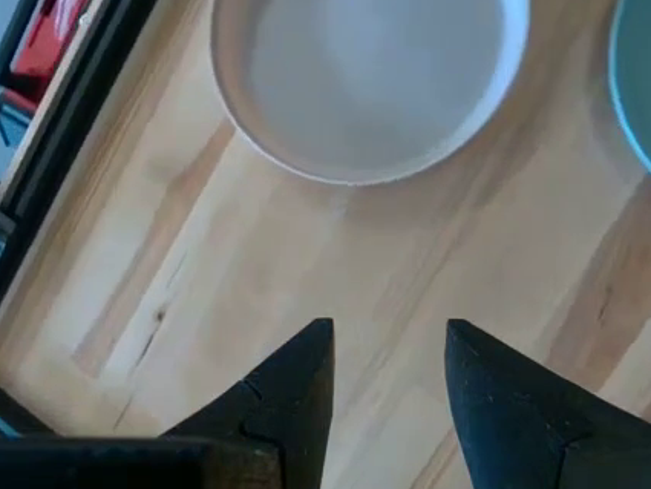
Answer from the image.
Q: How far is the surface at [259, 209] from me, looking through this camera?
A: 12.6 in
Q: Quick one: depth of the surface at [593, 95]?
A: 10.7 in
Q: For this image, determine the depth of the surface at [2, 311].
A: 14.6 in
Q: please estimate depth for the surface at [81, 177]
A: 13.9 in
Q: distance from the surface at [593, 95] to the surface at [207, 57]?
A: 9.4 in
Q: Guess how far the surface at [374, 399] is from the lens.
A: 11.8 in
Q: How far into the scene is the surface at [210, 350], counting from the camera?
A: 12.9 in
